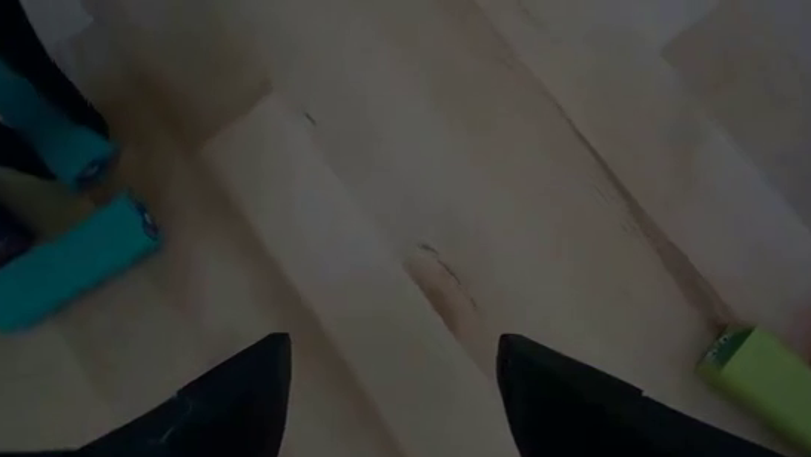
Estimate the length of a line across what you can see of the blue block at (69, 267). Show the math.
Actual size ≈ 2.3 cm
Opposite edges: (53, 242), (84, 292)
Size in the image = √((84 - 53)² + (292 - 242)²) = 59 px
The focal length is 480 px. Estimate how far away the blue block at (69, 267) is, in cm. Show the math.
Distance = focal length × actual size / size in the image = 480 × 2.3 / 59 = 18.7 cm
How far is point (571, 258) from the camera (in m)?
0.20
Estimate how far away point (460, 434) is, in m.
0.20
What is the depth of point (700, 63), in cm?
19.7
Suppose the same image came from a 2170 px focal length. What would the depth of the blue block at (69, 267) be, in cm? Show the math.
Distance = focal length × actual size / size in the image = 2170 × 2.3 / 59 = 84.6 cm
